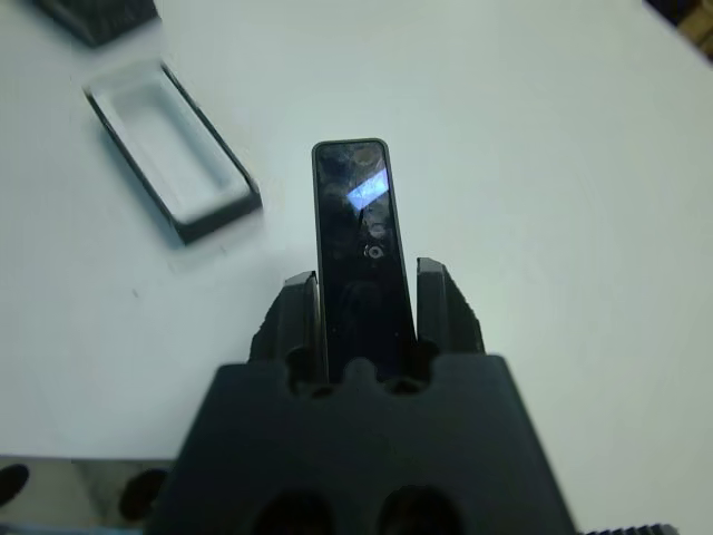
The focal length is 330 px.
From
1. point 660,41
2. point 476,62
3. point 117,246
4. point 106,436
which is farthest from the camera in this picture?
point 660,41

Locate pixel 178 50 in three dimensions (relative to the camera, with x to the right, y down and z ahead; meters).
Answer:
(-0.136, -0.169, 0.234)

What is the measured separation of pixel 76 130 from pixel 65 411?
16.6 centimetres

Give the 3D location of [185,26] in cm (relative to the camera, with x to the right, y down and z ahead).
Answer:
(-13.7, -19.4, 24.3)

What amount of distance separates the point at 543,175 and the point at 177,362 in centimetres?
27.9

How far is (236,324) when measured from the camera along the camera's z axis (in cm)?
17.9

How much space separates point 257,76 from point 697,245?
369mm

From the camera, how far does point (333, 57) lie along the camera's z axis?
25.9 centimetres

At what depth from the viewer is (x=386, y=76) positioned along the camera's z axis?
10.32 inches

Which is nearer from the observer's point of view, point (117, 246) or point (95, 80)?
point (117, 246)

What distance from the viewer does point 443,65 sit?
0.279m

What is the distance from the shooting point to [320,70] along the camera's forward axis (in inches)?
9.91

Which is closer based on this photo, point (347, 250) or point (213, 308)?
point (347, 250)

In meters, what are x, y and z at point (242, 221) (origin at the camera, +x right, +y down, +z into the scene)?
(-0.075, -0.039, 0.197)

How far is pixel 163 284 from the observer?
17.9cm

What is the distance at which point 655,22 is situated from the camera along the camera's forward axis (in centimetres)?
37.7

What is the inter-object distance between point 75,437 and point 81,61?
0.786ft

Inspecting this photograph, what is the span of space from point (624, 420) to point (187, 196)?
29.7 centimetres

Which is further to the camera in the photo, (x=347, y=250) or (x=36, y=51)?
(x=36, y=51)

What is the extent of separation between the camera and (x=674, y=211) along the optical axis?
0.271 metres

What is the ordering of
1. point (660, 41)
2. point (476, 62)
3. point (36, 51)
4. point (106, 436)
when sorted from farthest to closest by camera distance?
1. point (660, 41)
2. point (476, 62)
3. point (36, 51)
4. point (106, 436)

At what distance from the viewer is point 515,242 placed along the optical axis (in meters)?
0.231

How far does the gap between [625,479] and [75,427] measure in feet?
0.959
